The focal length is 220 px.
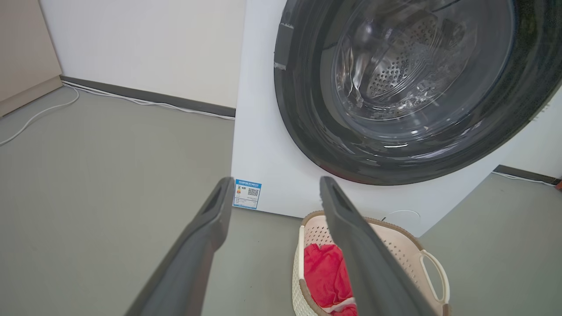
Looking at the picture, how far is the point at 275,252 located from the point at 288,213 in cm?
13.6

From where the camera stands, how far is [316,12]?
33.4 centimetres

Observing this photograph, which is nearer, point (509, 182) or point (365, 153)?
point (365, 153)

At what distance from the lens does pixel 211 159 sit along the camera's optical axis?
2.536ft

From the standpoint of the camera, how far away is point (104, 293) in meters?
0.429

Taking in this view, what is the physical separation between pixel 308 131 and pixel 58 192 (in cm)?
67.1

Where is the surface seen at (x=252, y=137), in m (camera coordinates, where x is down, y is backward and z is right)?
(-0.070, -0.508, -0.065)

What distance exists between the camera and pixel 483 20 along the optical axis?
351 millimetres

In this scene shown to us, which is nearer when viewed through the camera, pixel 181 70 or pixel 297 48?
pixel 297 48

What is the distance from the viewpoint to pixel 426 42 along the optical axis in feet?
1.315

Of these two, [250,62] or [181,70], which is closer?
[250,62]

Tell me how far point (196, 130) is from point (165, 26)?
0.379 m

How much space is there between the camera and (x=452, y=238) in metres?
0.755

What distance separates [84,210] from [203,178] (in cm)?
30.9

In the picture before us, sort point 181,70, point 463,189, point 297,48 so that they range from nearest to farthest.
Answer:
1. point 297,48
2. point 463,189
3. point 181,70

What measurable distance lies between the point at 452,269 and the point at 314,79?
2.412 ft

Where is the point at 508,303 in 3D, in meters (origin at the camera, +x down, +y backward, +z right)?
(0.422, -0.603, 0.701)

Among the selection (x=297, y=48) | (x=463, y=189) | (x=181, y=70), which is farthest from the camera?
(x=181, y=70)

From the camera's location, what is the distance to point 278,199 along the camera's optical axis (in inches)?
25.80

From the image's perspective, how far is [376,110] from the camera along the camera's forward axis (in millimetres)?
477

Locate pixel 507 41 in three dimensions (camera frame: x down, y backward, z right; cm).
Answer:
(-21.6, -34.2, 39.1)

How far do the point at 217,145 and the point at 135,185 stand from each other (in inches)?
12.40

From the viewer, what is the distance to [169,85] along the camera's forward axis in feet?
2.923
